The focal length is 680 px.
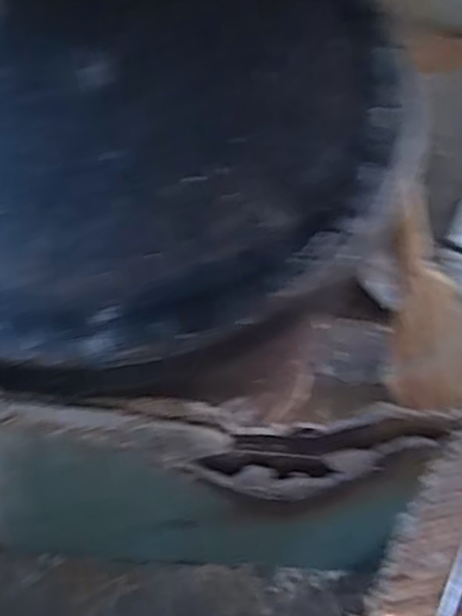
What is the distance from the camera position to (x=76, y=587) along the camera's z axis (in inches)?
44.75

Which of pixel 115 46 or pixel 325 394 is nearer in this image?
pixel 115 46

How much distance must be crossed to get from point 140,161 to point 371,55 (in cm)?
26.7

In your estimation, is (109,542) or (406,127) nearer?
(406,127)

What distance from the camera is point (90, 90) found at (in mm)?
698

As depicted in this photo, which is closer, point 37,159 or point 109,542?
point 37,159

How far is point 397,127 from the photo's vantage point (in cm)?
70.0

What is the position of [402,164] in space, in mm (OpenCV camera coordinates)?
(160, -133, 695)

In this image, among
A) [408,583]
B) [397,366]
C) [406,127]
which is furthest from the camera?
[397,366]

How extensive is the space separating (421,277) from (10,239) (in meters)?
0.831

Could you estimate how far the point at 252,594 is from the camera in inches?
45.60

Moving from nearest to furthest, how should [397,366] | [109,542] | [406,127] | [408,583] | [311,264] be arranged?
[408,583] < [311,264] < [406,127] < [109,542] < [397,366]

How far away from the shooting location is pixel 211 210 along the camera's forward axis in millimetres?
642

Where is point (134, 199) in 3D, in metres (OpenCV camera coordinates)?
(-0.090, -0.097, 0.643)

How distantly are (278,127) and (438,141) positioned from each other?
25.66 inches

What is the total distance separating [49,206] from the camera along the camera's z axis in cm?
63.6

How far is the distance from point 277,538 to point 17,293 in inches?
30.52

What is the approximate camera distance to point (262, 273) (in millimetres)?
626

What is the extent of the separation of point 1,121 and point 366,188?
357 mm

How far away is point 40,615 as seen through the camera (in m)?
1.110

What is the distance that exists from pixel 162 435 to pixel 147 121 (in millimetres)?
312

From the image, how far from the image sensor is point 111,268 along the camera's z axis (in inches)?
24.22

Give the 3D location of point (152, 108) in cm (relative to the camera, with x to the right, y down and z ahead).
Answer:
(-8.0, -19.1, 69.6)
